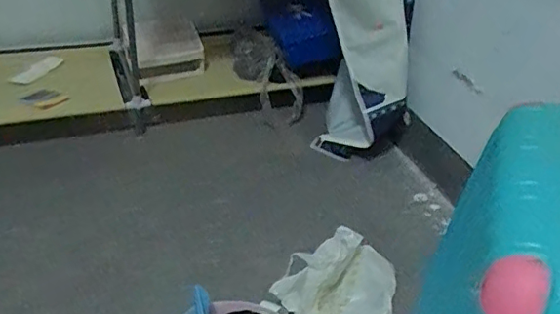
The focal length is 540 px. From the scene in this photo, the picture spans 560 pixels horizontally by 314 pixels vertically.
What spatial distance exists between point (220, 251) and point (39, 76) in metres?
0.704

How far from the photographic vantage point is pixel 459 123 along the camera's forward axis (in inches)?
57.74

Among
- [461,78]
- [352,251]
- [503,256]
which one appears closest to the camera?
[503,256]

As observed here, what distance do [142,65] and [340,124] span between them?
23.08 inches

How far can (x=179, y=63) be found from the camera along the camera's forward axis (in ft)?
5.189

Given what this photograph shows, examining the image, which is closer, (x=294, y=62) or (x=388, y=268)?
(x=388, y=268)

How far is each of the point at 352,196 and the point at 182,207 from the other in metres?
0.505

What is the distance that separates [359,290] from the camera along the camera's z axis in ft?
3.745

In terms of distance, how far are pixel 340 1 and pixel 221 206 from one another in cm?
68.6

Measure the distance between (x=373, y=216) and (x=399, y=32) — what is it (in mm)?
546

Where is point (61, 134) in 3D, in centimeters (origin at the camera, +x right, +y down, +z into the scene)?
(-56.4, -5.9, 140.3)

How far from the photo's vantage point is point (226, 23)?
1608mm

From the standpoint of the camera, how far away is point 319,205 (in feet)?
5.372

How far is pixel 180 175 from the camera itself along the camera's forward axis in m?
1.554

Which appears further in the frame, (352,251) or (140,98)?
(140,98)

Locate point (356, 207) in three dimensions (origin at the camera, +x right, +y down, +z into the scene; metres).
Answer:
(0.231, 0.152, 1.635)

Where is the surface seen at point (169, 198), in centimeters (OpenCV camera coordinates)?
(-31.2, 11.7, 152.9)

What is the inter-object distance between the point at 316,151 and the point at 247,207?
0.881 feet

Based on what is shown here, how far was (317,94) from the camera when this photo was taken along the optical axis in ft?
5.404

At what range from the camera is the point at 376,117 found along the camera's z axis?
1.426 metres

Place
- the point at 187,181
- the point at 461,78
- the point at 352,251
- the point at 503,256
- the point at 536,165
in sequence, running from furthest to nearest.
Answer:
the point at 187,181 → the point at 461,78 → the point at 352,251 → the point at 536,165 → the point at 503,256

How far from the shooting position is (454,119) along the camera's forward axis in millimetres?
1473
